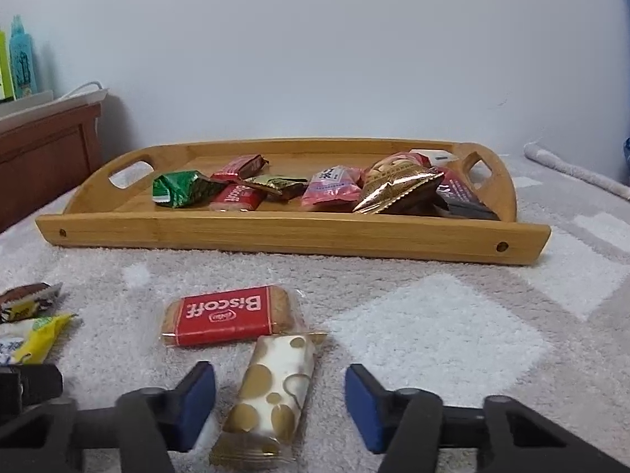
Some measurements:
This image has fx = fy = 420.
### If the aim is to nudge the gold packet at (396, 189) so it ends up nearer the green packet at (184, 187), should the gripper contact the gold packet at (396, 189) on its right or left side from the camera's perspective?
Right

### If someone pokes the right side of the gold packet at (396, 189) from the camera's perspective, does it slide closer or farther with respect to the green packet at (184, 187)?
Closer

